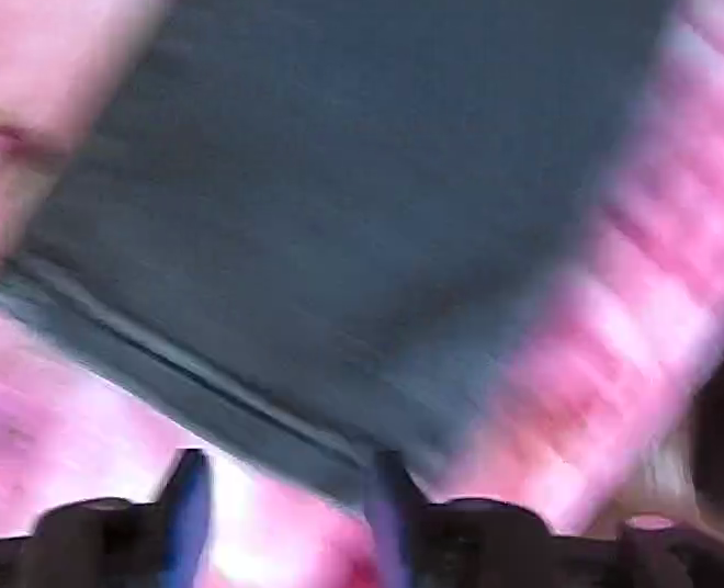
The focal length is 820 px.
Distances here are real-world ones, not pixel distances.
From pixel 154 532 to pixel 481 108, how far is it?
0.15 m

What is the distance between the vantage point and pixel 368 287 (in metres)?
0.21

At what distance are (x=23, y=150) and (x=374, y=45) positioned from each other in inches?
4.52

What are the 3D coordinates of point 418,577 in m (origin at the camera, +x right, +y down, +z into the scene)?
(0.007, 0.035, 0.098)

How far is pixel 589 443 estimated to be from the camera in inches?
7.95

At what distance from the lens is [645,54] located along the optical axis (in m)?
0.20

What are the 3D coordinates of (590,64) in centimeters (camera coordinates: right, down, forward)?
(6.2, -6.1, 20.7)

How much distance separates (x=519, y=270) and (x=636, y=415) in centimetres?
4.9

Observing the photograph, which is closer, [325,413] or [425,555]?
[425,555]

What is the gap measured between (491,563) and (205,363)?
0.14 meters

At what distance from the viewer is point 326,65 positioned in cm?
21.9

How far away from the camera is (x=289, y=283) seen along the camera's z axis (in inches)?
8.35

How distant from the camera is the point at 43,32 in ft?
0.82

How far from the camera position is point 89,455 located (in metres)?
0.21

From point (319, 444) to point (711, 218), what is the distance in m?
0.12

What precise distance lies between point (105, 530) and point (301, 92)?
151 millimetres

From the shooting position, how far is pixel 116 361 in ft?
0.70

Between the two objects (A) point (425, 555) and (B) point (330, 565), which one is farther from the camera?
(B) point (330, 565)

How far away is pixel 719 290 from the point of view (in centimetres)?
19.9

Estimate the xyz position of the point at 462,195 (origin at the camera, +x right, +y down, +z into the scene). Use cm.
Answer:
(2.6, -2.5, 20.8)

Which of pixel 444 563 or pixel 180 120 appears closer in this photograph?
pixel 444 563
